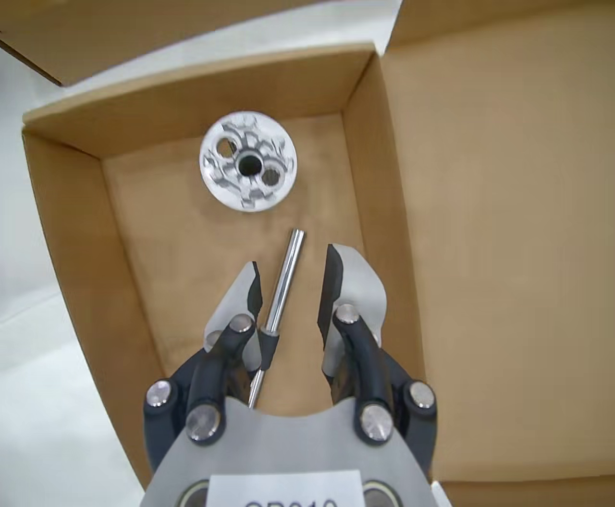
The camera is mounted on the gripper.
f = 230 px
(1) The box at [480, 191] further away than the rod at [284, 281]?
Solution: No
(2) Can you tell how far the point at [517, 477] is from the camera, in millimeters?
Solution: About 143 mm
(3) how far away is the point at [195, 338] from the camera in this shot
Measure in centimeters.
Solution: About 20.2 cm
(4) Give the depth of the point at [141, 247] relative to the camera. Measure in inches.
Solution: About 7.4 in
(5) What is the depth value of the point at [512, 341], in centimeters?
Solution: About 12.8 cm
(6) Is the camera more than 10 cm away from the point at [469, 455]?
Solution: Yes
